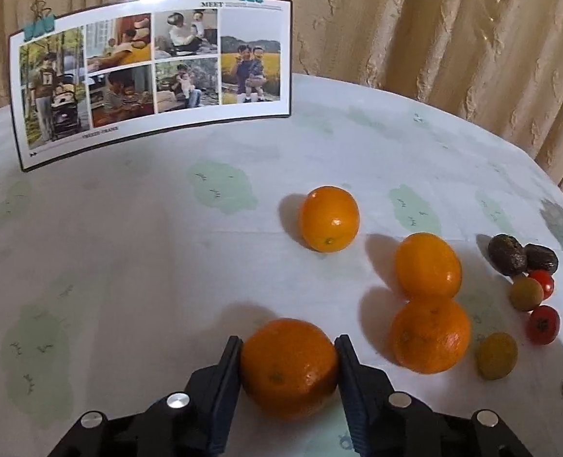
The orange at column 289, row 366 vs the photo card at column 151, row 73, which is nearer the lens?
the orange
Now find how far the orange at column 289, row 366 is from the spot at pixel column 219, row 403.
2.8 centimetres
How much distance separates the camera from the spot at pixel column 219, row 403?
7.5 centimetres
